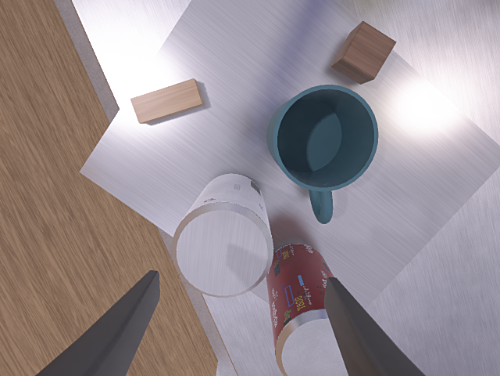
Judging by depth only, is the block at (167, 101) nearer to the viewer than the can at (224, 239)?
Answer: No
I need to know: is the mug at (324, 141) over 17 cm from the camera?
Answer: Yes
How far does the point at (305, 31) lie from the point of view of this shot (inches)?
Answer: Approximately 11 in
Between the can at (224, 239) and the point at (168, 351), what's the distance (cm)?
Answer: Approximately 88 cm
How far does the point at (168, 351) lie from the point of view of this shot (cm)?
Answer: Approximately 89 cm
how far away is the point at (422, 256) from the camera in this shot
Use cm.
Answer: Approximately 32 cm
